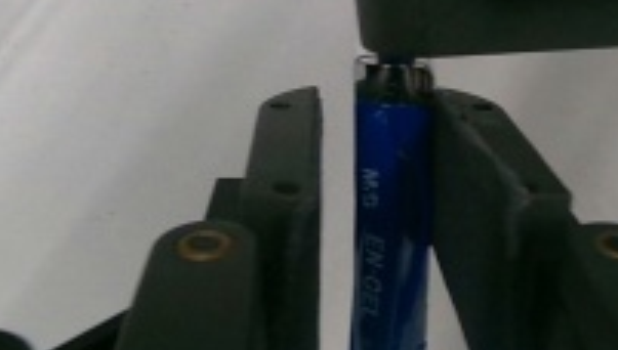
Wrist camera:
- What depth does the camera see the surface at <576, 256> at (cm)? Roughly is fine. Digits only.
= 7
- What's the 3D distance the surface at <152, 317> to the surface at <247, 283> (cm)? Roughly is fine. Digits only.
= 1
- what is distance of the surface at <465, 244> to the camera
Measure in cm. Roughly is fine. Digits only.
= 9
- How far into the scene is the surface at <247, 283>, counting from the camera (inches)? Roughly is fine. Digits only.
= 3
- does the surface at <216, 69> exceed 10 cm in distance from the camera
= yes
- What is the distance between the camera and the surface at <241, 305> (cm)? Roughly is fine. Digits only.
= 7
